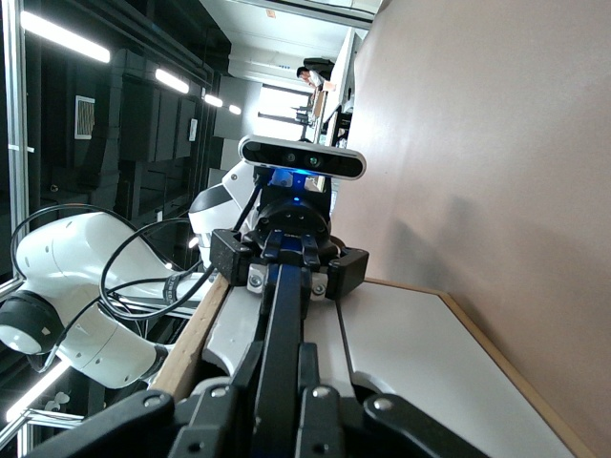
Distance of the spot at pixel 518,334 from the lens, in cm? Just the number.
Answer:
24.2
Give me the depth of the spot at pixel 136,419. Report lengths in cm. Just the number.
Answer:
10.3
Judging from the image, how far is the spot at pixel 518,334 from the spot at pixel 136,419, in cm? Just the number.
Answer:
23.4
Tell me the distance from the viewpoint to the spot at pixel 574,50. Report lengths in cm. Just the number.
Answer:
23.6
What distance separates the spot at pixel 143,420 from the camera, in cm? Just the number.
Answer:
10.3
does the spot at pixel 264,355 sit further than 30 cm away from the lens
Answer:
No.
